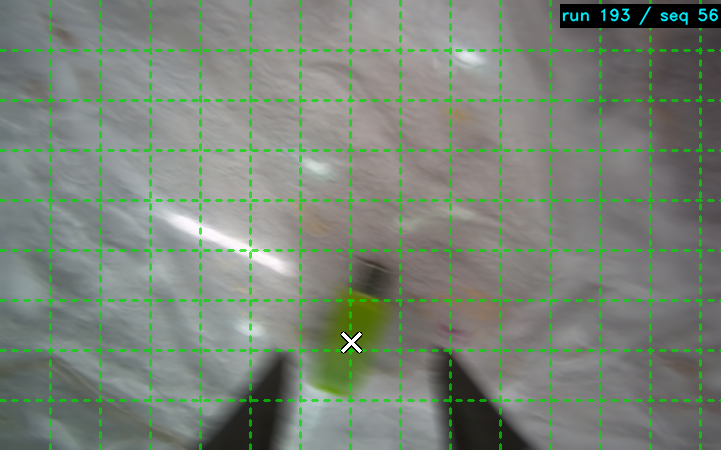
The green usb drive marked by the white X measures 1.8 cm across.
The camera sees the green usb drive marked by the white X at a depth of 9.8 cm.
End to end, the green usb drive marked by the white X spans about 5.5 cm.
